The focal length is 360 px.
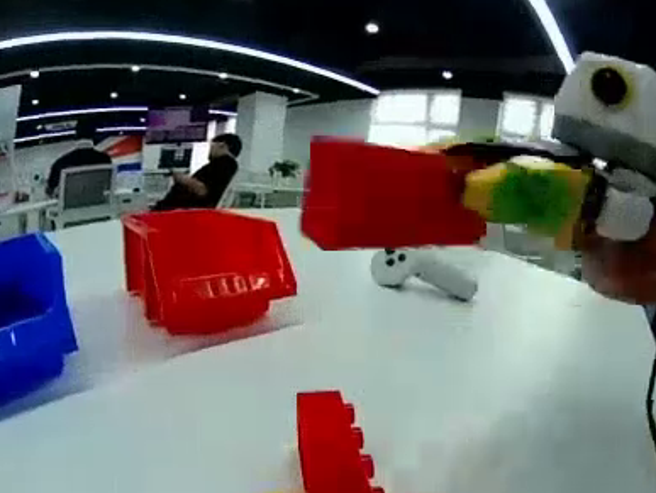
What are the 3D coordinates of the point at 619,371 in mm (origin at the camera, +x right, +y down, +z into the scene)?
(292, 102, 253)

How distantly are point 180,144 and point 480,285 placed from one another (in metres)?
3.125

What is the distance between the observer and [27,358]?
147mm

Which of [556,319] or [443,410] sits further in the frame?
[556,319]

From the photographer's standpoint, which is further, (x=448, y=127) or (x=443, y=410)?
(x=448, y=127)

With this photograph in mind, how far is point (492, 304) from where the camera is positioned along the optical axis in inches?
16.27

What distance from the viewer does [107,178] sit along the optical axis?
2175 millimetres

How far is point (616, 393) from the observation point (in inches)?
8.31

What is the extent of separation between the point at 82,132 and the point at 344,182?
9.460 feet

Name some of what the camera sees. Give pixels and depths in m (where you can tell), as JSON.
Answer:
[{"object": "red bin", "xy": [205, 266]}, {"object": "larger red block", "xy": [387, 195], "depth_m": 0.097}, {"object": "narrow red block", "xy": [334, 466], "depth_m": 0.099}, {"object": "white table", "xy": [107, 458], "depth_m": 0.119}]

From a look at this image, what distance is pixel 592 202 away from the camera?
0.111 metres

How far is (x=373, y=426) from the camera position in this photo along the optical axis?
16.7 cm

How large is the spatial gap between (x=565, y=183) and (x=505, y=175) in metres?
0.022

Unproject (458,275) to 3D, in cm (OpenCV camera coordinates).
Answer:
(15.4, 3.0, 40.5)

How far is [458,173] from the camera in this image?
0.344 feet

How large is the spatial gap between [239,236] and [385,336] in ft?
0.545

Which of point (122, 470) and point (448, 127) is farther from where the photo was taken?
point (448, 127)

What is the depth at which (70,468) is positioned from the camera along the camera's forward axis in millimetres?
107
